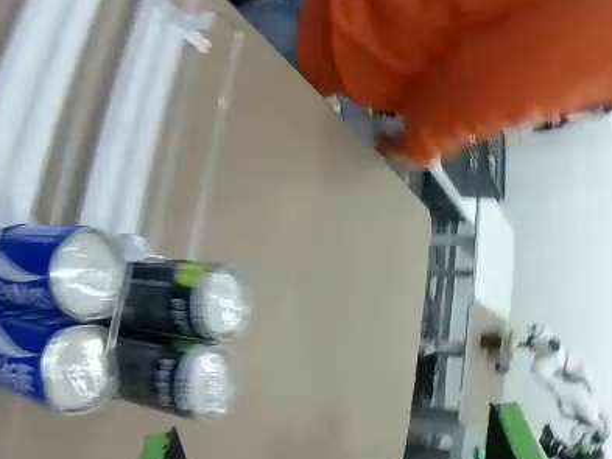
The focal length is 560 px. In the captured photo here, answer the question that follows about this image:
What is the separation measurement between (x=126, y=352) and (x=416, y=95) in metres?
0.643

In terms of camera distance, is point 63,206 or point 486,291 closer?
point 63,206

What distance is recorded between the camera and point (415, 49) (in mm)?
821

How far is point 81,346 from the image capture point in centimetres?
28.8

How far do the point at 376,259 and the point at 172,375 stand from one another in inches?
27.38

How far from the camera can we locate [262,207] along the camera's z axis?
2.306ft

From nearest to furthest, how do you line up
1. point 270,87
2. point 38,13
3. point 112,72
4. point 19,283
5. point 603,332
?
point 19,283
point 38,13
point 112,72
point 270,87
point 603,332

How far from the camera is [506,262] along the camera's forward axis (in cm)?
324.2

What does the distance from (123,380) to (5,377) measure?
0.113 metres

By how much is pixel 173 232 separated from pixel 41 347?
0.297 m

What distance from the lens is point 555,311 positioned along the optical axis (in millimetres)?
3707

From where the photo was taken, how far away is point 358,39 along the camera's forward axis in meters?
0.835

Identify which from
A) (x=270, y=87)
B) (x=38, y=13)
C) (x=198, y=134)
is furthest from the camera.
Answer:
(x=270, y=87)

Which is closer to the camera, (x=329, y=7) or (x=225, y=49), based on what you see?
(x=225, y=49)

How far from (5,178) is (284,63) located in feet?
1.465

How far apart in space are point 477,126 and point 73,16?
589mm

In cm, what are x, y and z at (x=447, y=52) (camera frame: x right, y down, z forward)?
(21.2, -26.9, 80.9)

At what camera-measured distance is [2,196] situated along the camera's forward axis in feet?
1.249

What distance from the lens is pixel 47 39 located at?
41.0 centimetres

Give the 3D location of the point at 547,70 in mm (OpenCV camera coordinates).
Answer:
(334, -224, 719)

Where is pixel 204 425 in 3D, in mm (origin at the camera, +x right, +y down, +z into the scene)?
(-114, 219, 601)

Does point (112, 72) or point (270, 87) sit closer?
point (112, 72)

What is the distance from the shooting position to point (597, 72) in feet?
2.311
